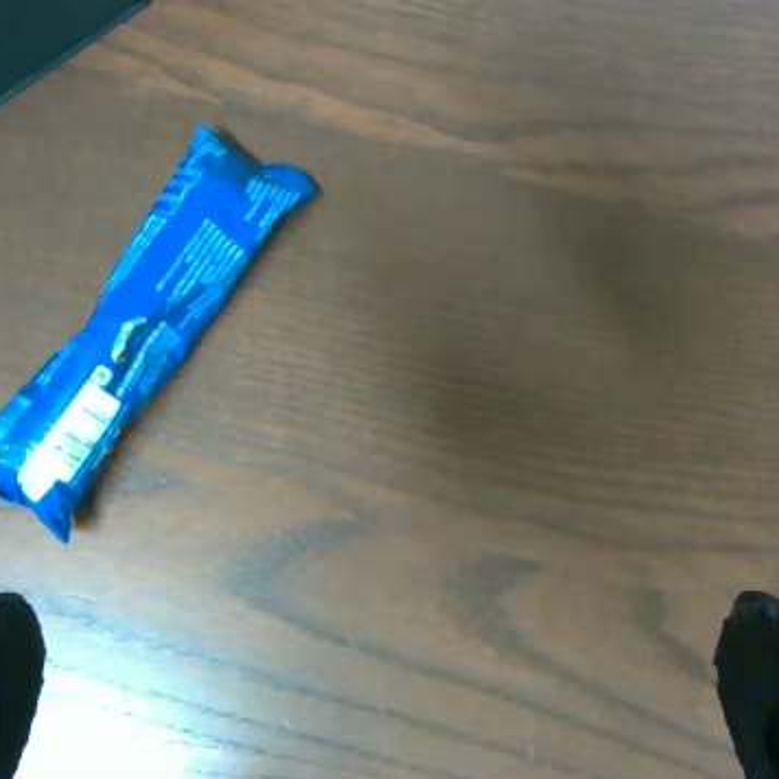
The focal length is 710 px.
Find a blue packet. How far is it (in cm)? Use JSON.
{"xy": [42, 447], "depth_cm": 26.6}
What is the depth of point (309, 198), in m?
0.34
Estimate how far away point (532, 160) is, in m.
0.35
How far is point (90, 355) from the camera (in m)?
0.27
